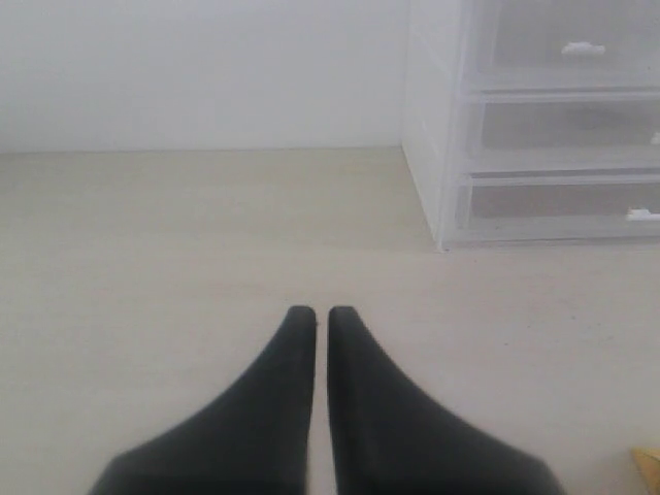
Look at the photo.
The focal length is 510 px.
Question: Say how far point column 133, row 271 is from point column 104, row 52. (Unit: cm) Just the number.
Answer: 31.6

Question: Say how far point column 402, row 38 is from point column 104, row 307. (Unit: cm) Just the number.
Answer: 44.4

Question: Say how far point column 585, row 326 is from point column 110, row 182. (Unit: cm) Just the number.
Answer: 53.2

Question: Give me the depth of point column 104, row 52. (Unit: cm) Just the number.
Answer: 62.6

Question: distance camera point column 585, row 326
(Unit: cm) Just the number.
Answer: 38.8

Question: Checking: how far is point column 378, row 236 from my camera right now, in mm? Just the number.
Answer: 502

